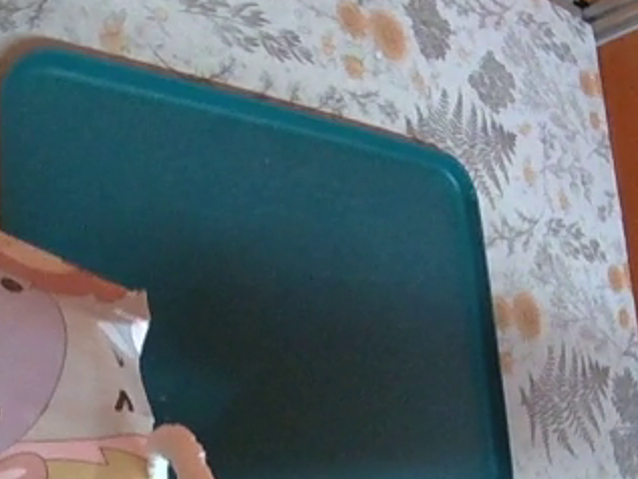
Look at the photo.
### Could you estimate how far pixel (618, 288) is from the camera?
about 0.791 meters

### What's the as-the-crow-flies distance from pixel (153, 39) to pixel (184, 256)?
about 0.127 meters

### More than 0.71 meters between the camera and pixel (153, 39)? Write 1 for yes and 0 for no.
0

